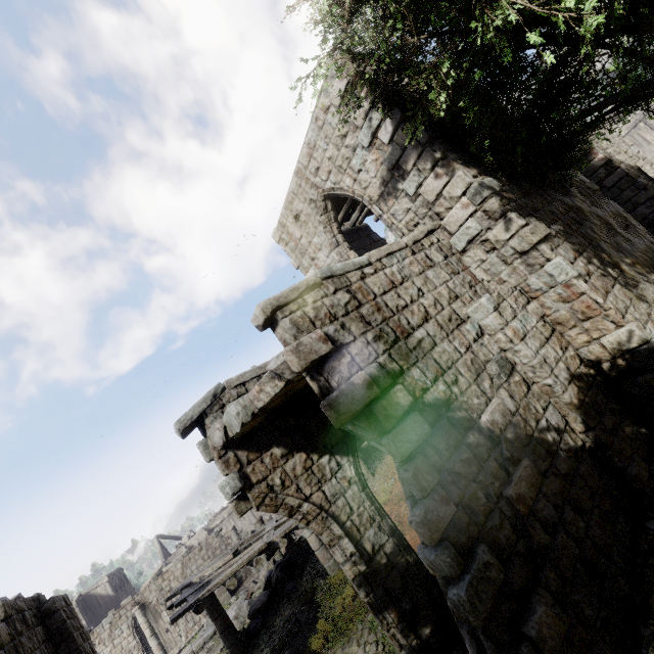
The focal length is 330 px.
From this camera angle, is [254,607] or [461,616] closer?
[461,616]

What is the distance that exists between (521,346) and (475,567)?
3.67 metres

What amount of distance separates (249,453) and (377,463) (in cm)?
1203

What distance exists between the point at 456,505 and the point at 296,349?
2835 millimetres

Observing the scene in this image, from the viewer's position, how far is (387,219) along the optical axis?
26.9ft

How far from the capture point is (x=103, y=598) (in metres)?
32.3

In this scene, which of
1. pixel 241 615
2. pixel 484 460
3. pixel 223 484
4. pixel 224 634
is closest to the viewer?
pixel 484 460

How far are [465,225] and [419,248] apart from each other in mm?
1125

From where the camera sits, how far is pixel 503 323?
5.96 meters

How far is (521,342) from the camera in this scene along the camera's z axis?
5.88 metres

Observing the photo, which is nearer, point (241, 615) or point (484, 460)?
point (484, 460)

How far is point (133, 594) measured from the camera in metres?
38.4

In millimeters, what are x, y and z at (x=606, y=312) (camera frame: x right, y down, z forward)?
(4998, -265, 5848)

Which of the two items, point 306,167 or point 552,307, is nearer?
point 552,307

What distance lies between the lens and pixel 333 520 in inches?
253

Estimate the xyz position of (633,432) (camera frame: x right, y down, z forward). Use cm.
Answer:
(541, 187, 578)

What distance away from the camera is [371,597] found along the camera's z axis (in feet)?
20.1

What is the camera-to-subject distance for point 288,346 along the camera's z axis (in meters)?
4.33

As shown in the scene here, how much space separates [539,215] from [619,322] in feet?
8.56

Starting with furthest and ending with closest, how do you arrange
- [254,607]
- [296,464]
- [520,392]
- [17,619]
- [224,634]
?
1. [254,607]
2. [224,634]
3. [17,619]
4. [296,464]
5. [520,392]

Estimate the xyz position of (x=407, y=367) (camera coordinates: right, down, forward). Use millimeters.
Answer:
(1237, 622, 5043)

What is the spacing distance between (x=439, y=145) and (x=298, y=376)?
5638 millimetres

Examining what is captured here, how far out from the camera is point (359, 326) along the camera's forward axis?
16.8ft
